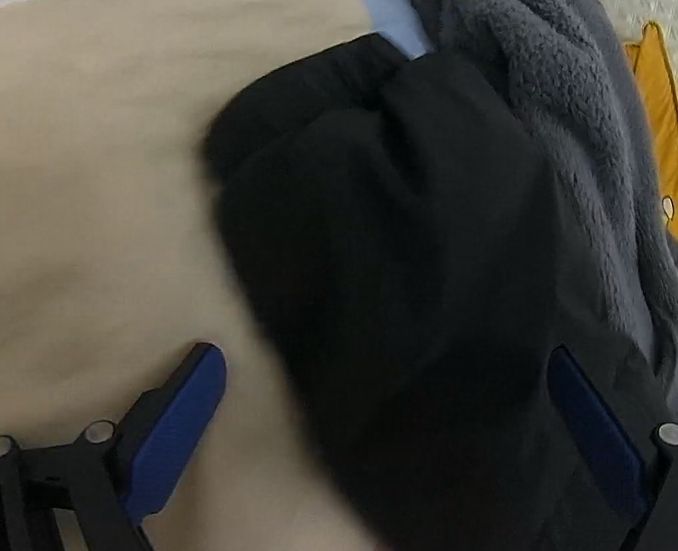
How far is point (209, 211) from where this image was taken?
0.114m

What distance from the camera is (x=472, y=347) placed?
10.6cm

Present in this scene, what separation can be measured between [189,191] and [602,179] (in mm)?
235

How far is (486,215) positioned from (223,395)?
8.7 centimetres

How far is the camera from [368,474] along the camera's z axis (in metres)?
0.113

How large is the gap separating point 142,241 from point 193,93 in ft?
0.173

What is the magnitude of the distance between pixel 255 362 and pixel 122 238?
4.9cm

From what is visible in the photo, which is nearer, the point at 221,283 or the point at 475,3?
the point at 221,283

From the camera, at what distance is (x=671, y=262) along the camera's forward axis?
29.0cm

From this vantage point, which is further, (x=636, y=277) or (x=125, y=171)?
(x=636, y=277)

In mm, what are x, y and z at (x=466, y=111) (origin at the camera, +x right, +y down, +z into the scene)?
(40, -51, 117)

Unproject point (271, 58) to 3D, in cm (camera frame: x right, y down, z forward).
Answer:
(-2.9, -8.4, 14.4)

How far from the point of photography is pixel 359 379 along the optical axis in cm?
10.5

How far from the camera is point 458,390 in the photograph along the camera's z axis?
0.107 metres

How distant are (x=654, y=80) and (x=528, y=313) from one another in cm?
79.6

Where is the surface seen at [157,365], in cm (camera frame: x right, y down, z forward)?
(-4.5, 2.3, 9.4)

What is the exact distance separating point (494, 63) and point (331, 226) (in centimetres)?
17.2

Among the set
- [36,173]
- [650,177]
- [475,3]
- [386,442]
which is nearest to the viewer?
[36,173]

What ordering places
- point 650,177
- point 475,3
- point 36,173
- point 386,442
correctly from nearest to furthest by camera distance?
point 36,173, point 386,442, point 475,3, point 650,177

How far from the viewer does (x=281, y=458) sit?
10.8cm

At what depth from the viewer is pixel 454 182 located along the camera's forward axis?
0.351 ft

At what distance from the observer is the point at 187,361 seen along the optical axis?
9.4 centimetres

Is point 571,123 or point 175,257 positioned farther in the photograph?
point 571,123
